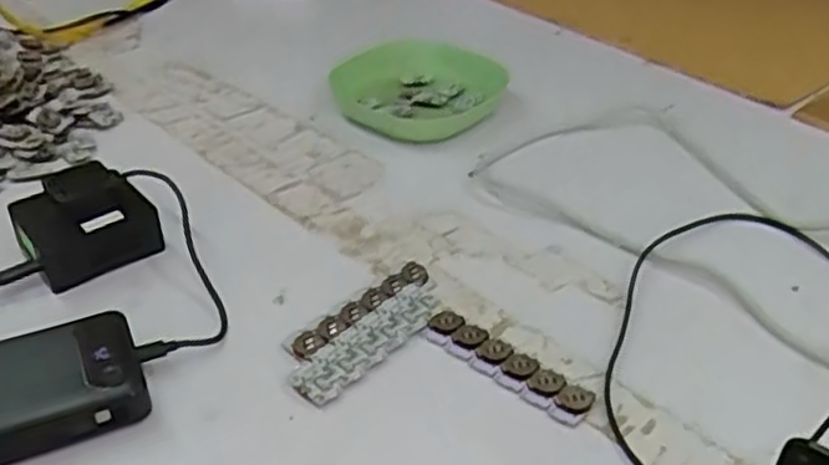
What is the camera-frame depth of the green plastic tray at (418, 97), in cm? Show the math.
Opposite edges: (329, 73), (499, 104)
Physical size parallel to the image plane ~ 15.6 cm
Size in the image = sqrt((499 - 329)**2 + (104 - 73)**2) = 173 px
Focal length ~ 810 px
Distance from the camera = focal length * physical size / size in the image = 810 * 15.6 / 173 = 73.0 cm
